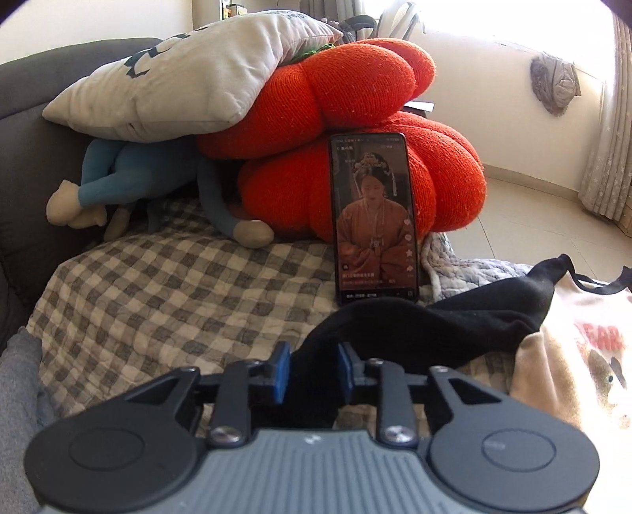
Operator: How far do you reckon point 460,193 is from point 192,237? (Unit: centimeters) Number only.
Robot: 30.6
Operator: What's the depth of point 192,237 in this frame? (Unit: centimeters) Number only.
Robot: 31.9
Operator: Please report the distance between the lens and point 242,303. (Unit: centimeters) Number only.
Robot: 26.8
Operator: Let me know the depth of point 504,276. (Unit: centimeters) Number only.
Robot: 26.4
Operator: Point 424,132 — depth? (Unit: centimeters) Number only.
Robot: 31.0
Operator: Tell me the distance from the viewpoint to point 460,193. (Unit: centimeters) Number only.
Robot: 28.5
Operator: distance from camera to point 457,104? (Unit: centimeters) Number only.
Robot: 153.7
